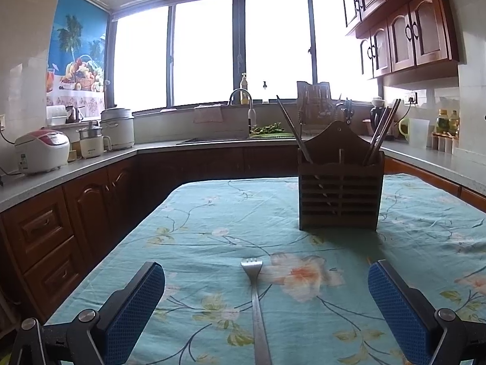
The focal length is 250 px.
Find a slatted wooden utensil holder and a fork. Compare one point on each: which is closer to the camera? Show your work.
Slatted wooden utensil holder: pixel (339, 192), depth ≈ 41.9 cm
Fork: pixel (250, 265), depth ≈ 31.6 cm
Comparison: 31.6 < 41.9
Closer to the camera: fork
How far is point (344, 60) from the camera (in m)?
2.293
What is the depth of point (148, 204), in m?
1.589
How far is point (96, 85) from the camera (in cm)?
166.4
